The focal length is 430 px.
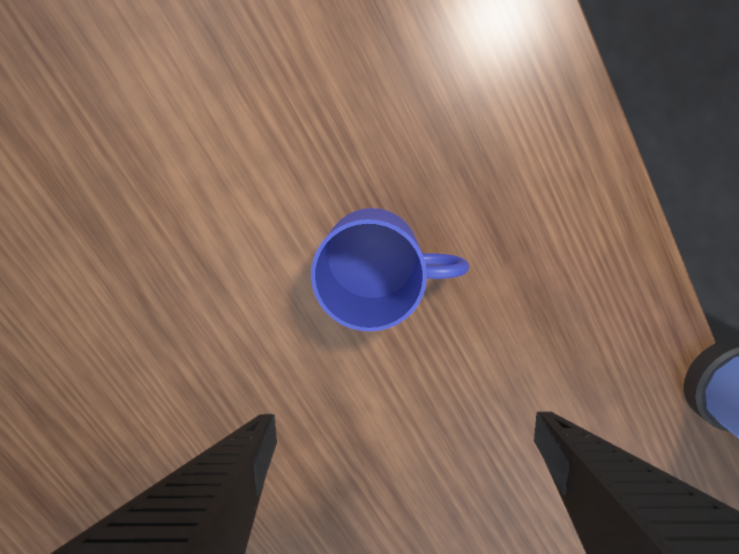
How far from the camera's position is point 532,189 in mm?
373

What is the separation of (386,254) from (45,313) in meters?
0.336

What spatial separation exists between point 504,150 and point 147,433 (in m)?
0.447

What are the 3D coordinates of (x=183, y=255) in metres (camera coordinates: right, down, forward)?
(-0.173, -0.020, 0.399)

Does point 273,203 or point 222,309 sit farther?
point 222,309

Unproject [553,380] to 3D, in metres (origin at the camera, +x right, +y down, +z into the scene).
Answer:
(0.179, 0.100, 0.419)

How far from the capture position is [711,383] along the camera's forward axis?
1.278 ft

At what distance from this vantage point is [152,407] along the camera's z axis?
442 millimetres

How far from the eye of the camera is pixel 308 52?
1.152 ft

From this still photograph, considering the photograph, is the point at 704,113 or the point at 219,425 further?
the point at 704,113

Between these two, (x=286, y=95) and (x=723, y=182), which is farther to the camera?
(x=723, y=182)

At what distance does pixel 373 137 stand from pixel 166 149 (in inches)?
7.08

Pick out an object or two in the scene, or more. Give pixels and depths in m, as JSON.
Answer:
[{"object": "mug", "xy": [375, 270], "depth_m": 0.392}]

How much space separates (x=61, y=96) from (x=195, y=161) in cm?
12.2

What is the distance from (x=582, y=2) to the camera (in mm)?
834

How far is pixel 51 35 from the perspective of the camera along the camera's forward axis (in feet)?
1.163

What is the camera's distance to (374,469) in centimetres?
45.2

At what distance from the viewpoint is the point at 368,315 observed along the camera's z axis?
1.158 ft
